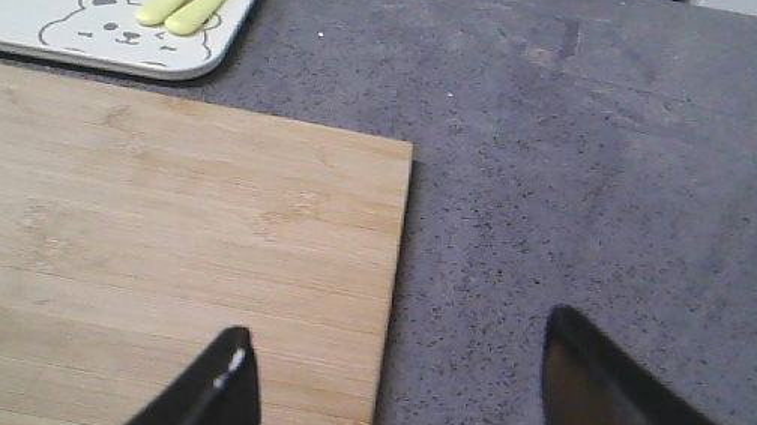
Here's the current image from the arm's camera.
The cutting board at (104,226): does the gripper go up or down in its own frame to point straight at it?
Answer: It's down.
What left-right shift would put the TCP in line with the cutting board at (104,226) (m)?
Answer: Approximately 0.145m to the left.
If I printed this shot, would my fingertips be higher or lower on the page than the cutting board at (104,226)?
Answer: The fingertips are lower in the shot.
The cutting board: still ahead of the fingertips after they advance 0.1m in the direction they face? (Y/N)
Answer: Y.
